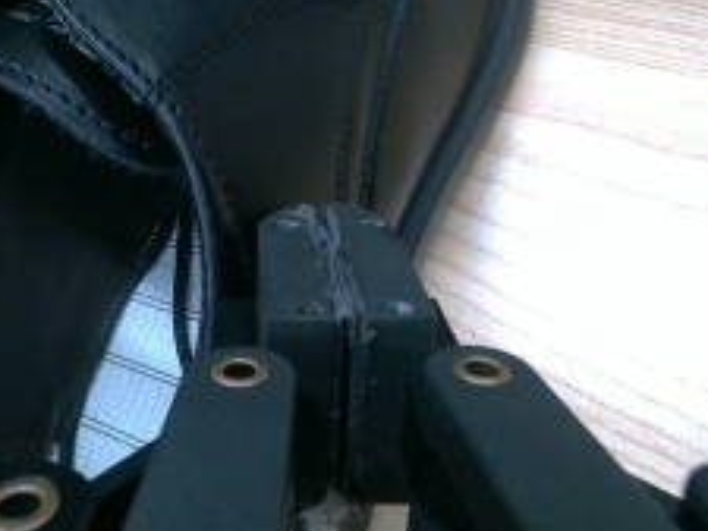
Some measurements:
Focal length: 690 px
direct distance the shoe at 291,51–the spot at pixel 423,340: 5.7 cm.
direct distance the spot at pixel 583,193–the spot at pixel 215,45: 10.1 cm.
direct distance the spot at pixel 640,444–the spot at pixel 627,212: 5.0 cm.
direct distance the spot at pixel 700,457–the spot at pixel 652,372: 1.7 cm.
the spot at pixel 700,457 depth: 14.4 cm.
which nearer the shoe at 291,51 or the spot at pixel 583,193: The shoe at 291,51.
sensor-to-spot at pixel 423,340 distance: 8.2 cm.
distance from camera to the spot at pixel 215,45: 9.6 cm.
